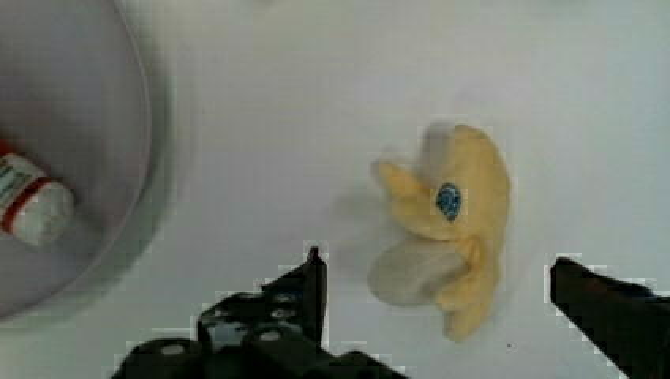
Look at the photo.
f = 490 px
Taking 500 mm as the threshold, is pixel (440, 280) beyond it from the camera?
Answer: no
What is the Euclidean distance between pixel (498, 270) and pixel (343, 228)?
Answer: It comes to 87 mm.
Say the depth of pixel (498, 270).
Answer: 264 mm or so.
